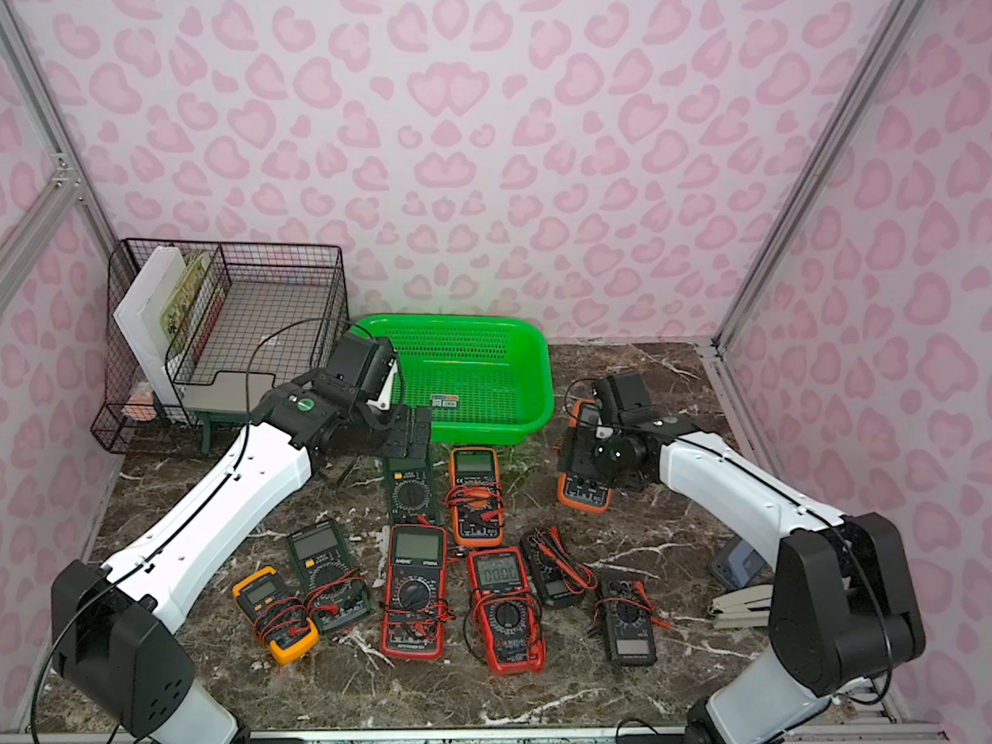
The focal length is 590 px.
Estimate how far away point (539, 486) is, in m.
1.015
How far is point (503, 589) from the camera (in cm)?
84.6
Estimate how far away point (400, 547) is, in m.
0.900
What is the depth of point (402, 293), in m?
1.180
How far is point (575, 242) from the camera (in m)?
1.092
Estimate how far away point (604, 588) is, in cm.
85.2
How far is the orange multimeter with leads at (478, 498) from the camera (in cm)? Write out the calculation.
Edge pixels: (478, 448), (478, 548)
True size ≈ 17.2 cm
Size in pixels = 548 - 448 = 100 px
Distance = focal length · true size / size in pixels = 590 · 17.2 / 100 = 101.5 cm
